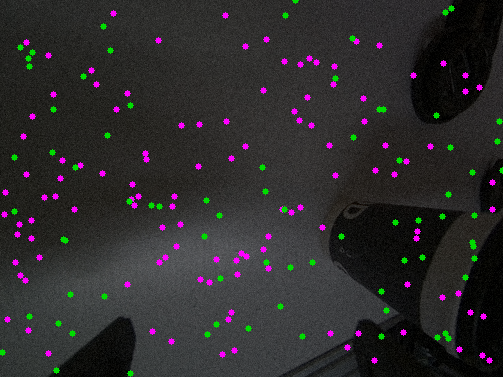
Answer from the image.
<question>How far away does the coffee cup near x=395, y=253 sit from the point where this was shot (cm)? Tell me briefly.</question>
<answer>The camera sees the coffee cup near x=395, y=253 at a depth of 15.5 centimetres.</answer>
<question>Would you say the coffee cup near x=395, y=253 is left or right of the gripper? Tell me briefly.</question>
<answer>To bring the tool in line with the coffee cup near x=395, y=253, nudge it right.</answer>
